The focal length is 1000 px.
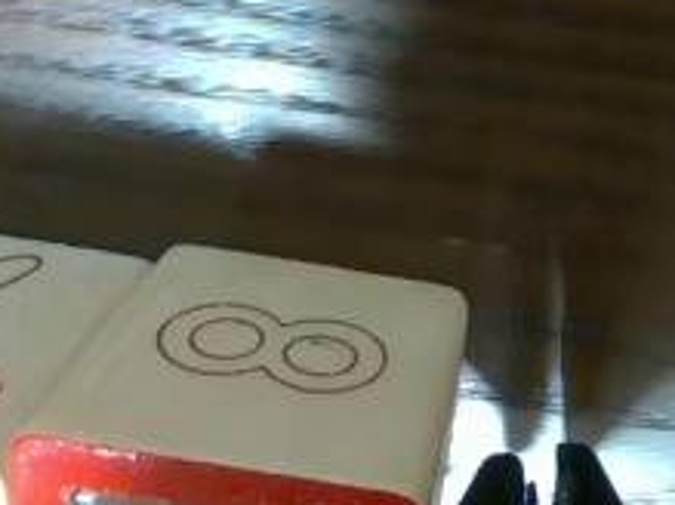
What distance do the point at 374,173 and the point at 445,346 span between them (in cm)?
1.7

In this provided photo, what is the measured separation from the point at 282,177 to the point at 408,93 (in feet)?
0.048

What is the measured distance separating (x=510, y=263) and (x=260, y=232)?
2.4 centimetres

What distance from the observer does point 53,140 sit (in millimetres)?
98

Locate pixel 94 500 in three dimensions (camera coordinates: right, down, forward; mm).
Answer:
(-18, 19, 83)

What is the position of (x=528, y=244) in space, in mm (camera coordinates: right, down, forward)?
(18, -1, 92)

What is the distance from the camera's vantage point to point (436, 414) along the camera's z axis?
0.278 ft

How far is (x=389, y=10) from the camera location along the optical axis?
0.085 m

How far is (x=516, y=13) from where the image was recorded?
0.083 metres

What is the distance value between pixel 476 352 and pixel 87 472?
3.7 cm

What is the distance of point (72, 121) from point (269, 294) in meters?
0.024

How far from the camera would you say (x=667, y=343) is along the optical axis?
94mm

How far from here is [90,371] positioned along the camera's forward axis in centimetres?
8.7

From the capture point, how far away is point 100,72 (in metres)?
0.093

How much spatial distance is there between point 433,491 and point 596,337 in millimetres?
24

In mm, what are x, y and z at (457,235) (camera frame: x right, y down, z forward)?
(11, -2, 93)

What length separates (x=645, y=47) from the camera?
3.21 inches

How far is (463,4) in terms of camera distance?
0.083 meters
